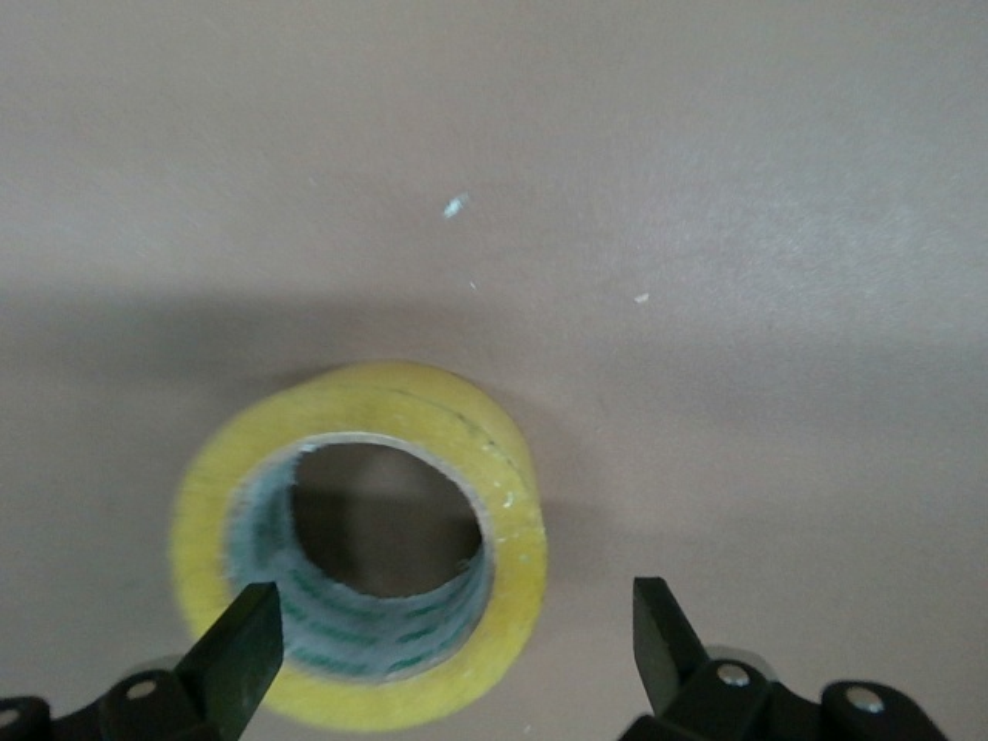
Prompt: Would a move to the left bring the gripper in line with the tape at (372, 663)? Return JSON.
Response: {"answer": true}

Prompt: In the gripper's camera frame: up or down to point at the tape at (372, 663)? Return JSON.
Response: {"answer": "down"}

